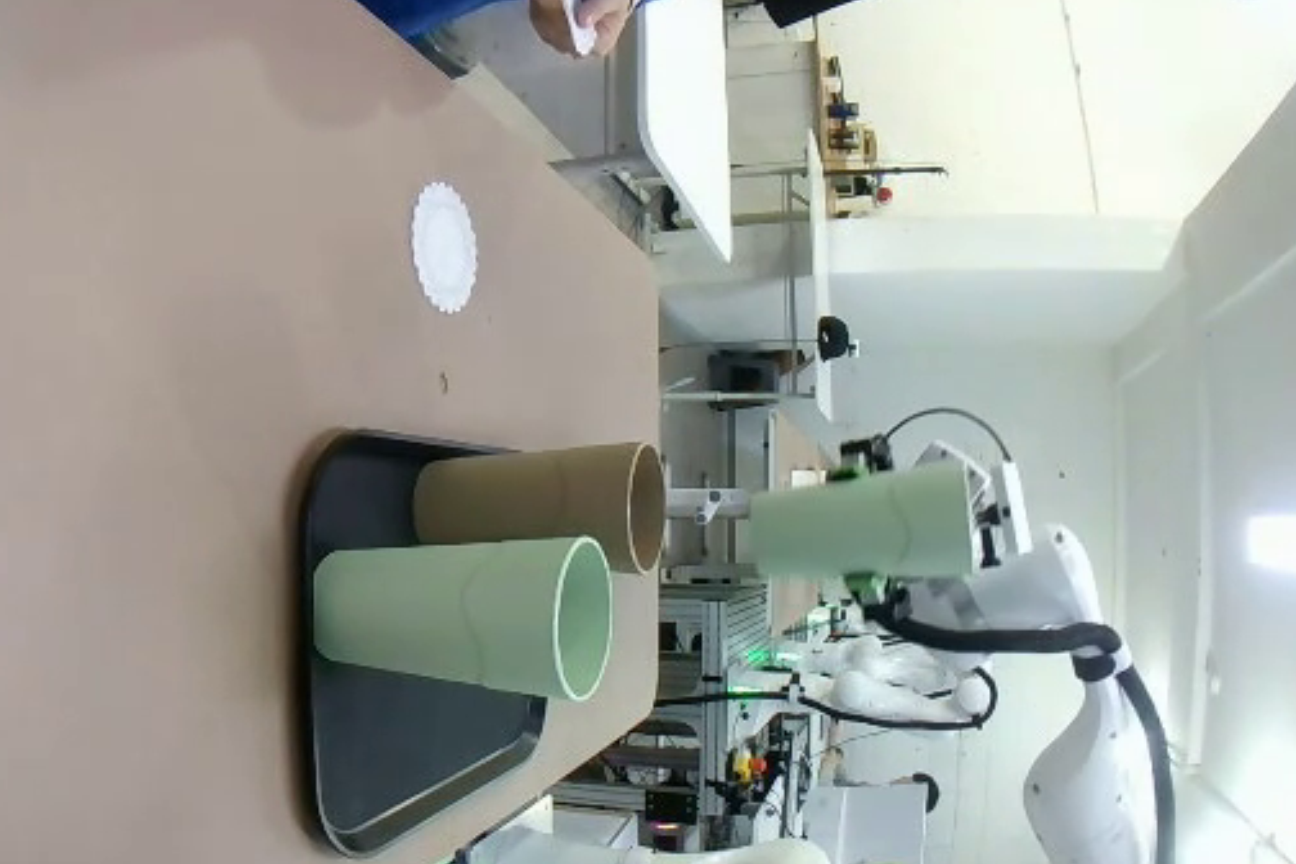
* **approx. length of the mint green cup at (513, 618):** 16.2 cm
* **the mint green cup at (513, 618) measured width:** 6.7 cm
